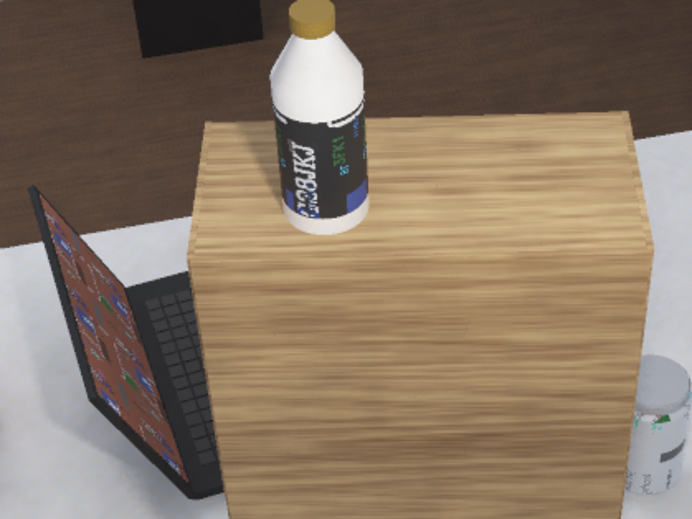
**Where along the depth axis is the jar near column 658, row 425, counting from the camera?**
~150 cm

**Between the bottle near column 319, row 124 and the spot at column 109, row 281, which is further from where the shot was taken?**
the spot at column 109, row 281

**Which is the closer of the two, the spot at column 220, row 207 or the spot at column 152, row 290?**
the spot at column 220, row 207

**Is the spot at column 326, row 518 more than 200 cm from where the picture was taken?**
no

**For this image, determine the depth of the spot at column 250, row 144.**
~115 cm

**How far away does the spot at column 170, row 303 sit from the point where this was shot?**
~180 cm

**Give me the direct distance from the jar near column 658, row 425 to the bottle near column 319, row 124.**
~64 cm

